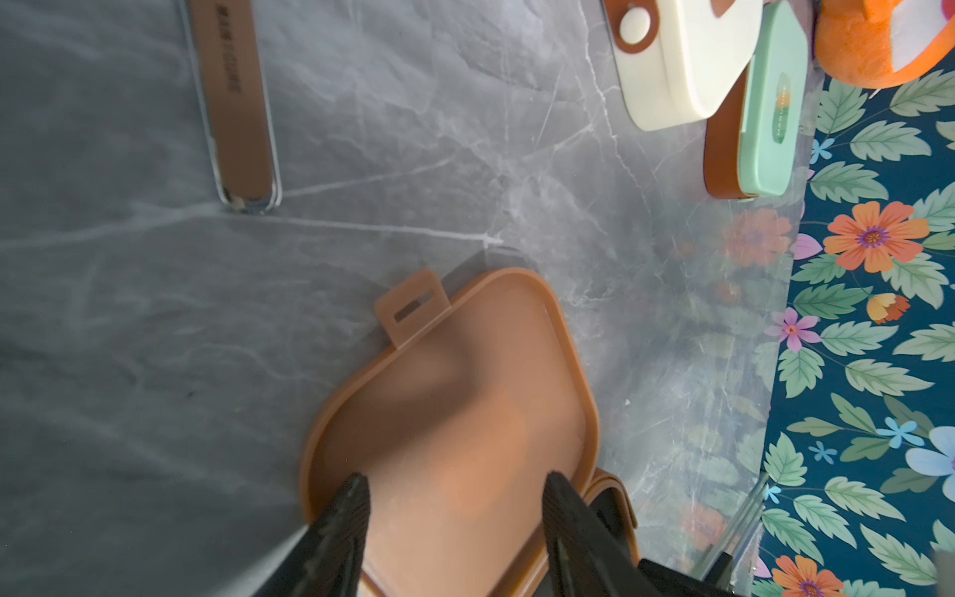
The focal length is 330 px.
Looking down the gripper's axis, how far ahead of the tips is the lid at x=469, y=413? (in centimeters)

2.7 cm.

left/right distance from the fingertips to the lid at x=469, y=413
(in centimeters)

Something like 0.3 cm to the right.

